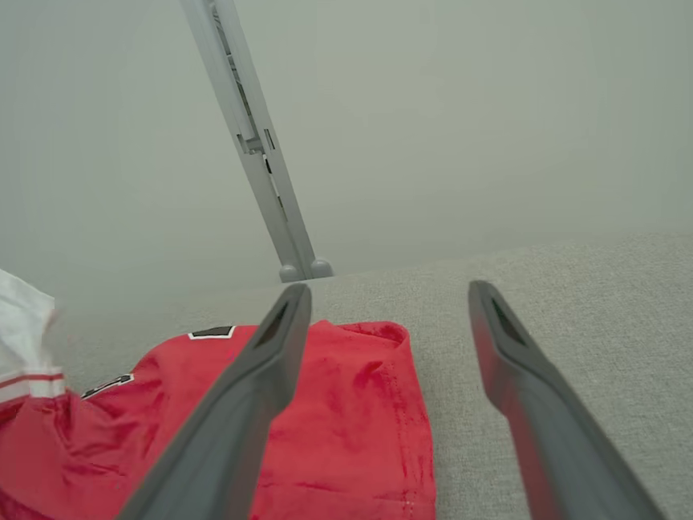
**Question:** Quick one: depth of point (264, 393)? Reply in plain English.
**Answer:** The image puts point (264, 393) at a depth of 8.0 cm.

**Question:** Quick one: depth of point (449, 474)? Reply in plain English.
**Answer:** The image puts point (449, 474) at a depth of 20.4 cm.

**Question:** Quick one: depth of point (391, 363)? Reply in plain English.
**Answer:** The image puts point (391, 363) at a depth of 23.4 cm.

